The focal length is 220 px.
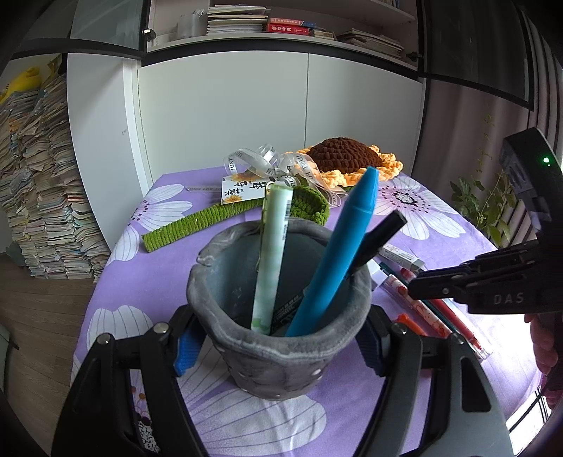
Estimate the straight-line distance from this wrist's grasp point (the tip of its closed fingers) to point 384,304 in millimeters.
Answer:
110

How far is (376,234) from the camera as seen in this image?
2.82 inches

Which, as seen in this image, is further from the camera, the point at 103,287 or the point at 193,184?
the point at 193,184

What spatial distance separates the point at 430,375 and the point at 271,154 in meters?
0.358

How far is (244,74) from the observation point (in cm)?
50.3

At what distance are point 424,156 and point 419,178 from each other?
11.0cm

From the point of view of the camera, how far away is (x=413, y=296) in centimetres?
15.1

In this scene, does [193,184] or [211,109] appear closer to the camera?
[193,184]

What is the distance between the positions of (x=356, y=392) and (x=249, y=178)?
306 millimetres

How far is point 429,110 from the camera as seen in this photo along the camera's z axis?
0.692 metres

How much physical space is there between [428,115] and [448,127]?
0.415 ft

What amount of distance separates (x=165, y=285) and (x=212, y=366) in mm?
99

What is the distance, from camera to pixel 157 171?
0.604m

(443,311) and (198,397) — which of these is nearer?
(198,397)

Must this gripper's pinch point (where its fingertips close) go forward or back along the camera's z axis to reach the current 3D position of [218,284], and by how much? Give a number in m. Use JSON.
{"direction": "back", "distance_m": 0.037}

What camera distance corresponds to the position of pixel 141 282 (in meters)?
0.187

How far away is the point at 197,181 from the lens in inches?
15.54

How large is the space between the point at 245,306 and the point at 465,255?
1.011 ft

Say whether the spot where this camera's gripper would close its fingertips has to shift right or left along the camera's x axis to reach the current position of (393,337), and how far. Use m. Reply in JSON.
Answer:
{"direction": "right", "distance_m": 0.044}

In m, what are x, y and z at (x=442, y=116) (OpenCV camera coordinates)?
(0.684, -0.486, 0.636)

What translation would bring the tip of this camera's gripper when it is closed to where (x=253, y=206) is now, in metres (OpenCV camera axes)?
(-0.040, -0.067, 0.162)

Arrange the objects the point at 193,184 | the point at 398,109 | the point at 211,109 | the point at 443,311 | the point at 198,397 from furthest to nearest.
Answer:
the point at 398,109, the point at 211,109, the point at 193,184, the point at 443,311, the point at 198,397

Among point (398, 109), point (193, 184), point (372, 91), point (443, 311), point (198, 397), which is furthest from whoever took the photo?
point (398, 109)

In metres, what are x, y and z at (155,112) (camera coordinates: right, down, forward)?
(-0.381, -0.352, 0.494)

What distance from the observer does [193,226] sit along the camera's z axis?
250 millimetres

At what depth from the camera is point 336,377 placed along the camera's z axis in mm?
125

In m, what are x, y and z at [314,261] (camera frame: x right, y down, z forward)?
(0.015, 0.015, 0.102)
